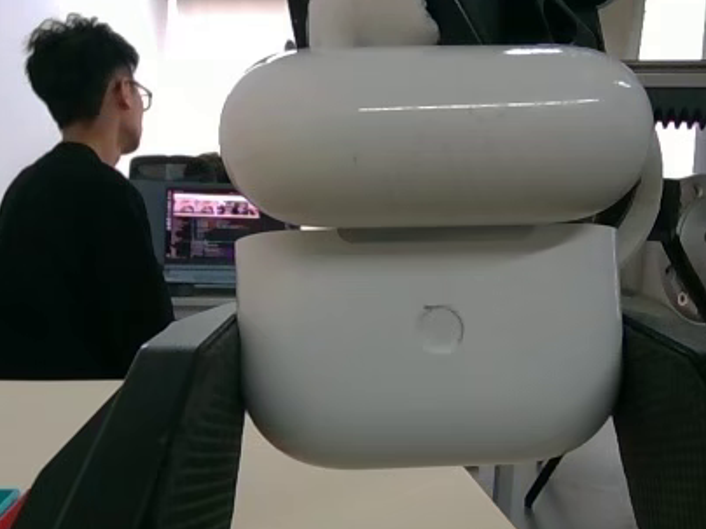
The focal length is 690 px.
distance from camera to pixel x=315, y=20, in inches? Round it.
4in
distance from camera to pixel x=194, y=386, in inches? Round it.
3in
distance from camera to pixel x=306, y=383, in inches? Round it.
3in
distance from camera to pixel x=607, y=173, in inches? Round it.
3in
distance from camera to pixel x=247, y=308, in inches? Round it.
4in
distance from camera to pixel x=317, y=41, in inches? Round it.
4in
